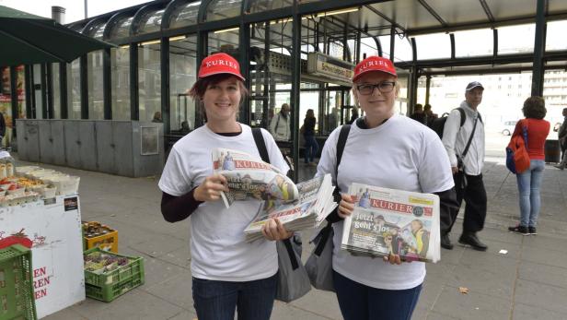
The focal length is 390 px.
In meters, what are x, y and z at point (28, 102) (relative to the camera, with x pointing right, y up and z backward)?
(-9.51, 2.13, -14.62)

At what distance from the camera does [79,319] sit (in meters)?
3.08

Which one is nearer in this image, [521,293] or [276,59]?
[521,293]

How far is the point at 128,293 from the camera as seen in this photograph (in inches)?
138

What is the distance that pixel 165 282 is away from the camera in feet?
12.2

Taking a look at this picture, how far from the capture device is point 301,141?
11250 millimetres

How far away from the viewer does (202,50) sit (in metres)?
8.85

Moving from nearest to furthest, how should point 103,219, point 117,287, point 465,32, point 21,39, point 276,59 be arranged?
point 117,287, point 21,39, point 103,219, point 276,59, point 465,32

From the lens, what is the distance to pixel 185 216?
5.56ft

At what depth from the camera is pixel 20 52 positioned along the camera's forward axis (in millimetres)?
4379

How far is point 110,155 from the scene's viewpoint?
986 centimetres

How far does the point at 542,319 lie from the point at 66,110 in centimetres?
1381

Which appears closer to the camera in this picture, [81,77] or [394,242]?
[394,242]

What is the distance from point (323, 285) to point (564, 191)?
28.0 feet

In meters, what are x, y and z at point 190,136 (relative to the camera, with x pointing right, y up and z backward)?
(-0.41, 0.11, -1.75)

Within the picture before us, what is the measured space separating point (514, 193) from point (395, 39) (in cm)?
593

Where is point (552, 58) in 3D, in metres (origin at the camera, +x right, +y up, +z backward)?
(7.26, 2.73, -10.59)

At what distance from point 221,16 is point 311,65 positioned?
7.95 ft

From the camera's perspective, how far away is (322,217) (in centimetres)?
148

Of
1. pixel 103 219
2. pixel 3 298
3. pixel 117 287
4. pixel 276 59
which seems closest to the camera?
pixel 3 298

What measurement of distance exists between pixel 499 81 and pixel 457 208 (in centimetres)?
1970

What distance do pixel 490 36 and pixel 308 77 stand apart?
21.4 feet

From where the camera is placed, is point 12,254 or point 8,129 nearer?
point 12,254
